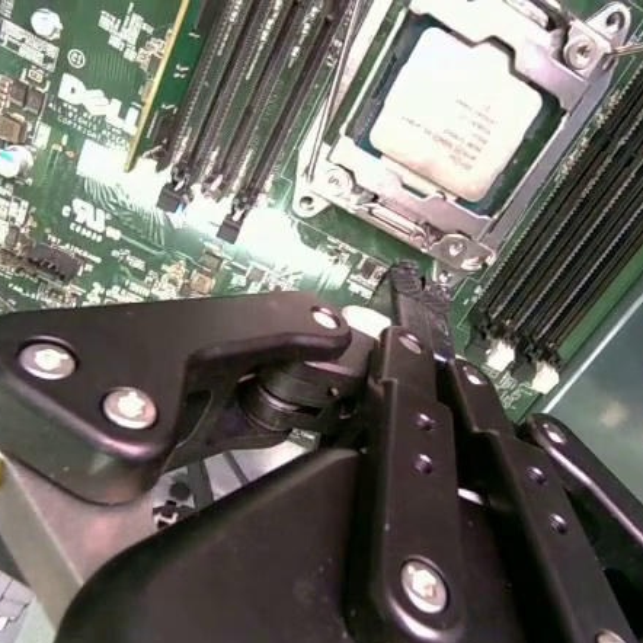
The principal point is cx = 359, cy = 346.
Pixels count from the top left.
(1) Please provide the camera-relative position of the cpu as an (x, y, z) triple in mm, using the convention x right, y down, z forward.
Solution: (30, -72, 176)
